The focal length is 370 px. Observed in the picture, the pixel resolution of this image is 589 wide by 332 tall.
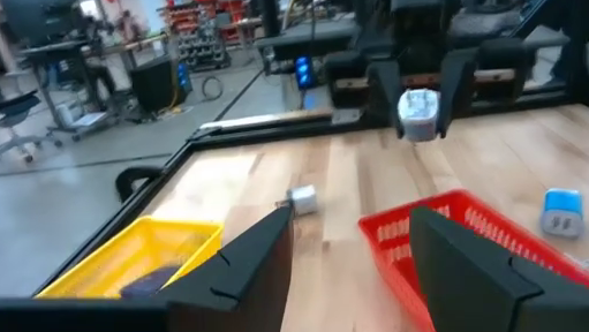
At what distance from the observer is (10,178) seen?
341.4 centimetres

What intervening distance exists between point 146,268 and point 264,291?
376 millimetres

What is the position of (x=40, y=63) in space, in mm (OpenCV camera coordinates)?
(-2466, -998, 3756)

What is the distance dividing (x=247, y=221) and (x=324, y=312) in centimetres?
19.1

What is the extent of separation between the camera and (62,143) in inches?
158.89

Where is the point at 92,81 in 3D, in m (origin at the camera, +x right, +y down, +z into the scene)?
(-2.109, -0.892, 4.020)

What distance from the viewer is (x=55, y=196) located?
9.457ft

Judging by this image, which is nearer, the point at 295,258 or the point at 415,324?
the point at 415,324

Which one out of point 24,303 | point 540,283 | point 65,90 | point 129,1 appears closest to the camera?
point 24,303

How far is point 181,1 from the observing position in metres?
4.935

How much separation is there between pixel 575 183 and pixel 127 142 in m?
3.858

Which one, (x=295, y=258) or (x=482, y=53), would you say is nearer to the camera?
(x=482, y=53)

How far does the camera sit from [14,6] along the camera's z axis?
3.569 metres

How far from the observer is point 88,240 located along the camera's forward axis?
0.477 m

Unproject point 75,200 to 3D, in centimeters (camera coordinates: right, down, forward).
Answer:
(-155.1, 24.0, 275.7)

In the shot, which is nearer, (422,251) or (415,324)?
(422,251)

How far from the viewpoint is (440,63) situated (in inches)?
13.55

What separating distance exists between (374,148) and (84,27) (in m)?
4.113

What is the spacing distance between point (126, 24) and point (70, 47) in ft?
3.914

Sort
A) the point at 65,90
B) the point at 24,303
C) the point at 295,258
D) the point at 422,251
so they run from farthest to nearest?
1. the point at 65,90
2. the point at 295,258
3. the point at 422,251
4. the point at 24,303

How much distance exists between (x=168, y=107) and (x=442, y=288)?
4.516 m

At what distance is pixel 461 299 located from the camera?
0.074 meters

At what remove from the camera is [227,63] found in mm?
5412
